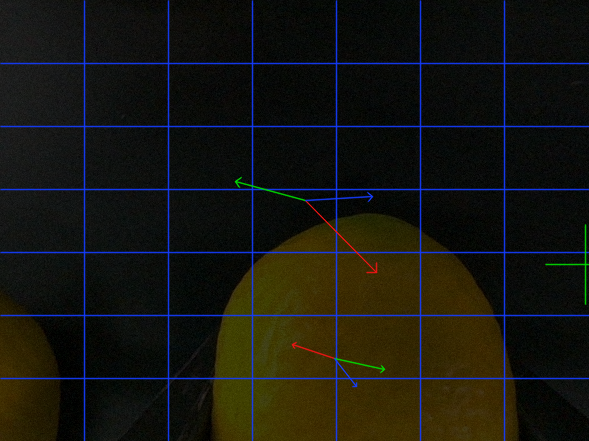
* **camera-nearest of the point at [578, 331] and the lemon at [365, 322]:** The lemon at [365, 322].
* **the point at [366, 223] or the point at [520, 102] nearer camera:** The point at [366, 223].
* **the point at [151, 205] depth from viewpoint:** 134 mm.
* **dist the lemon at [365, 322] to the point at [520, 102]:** 102 mm.
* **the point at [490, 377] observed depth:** 64 mm.
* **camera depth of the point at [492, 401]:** 63 mm.
